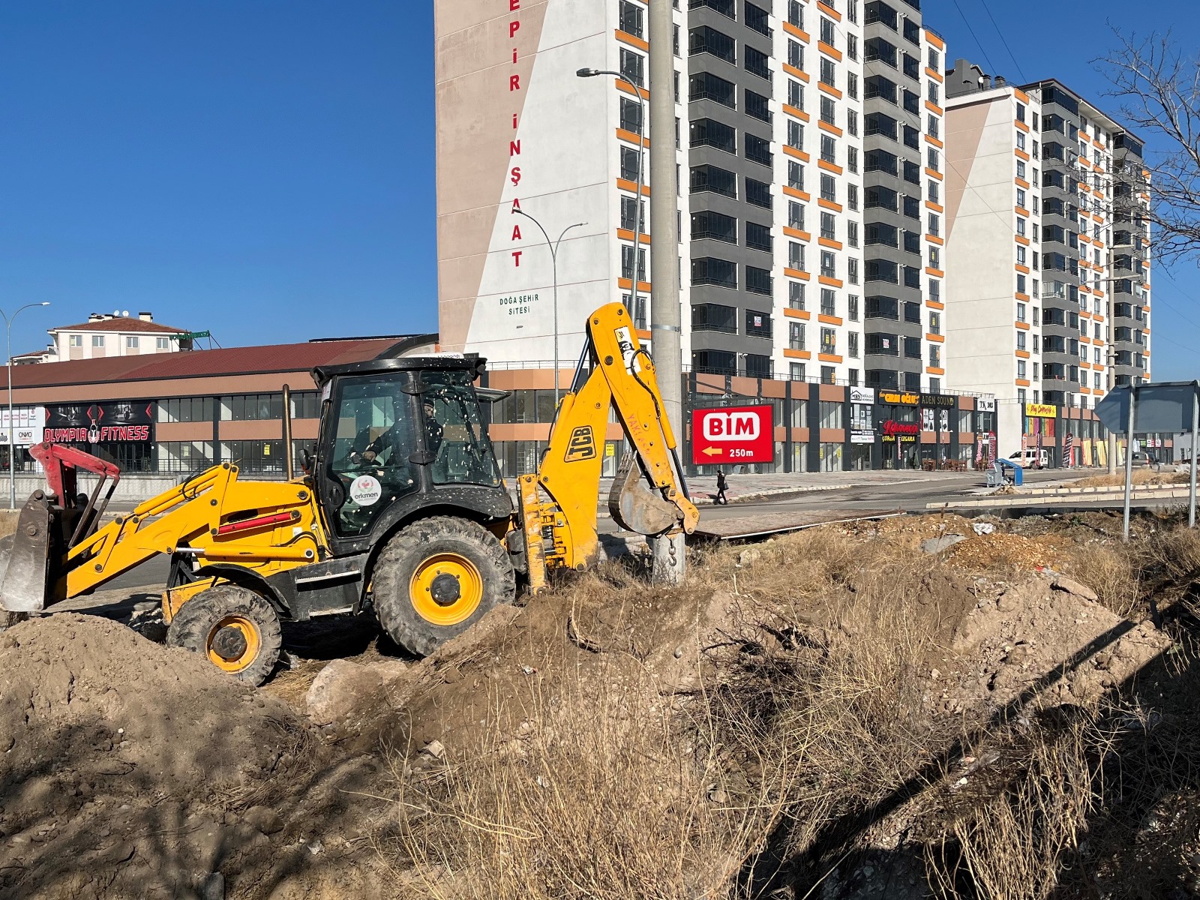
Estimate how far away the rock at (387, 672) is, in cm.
859.4
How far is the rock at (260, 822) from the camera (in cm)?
542.6
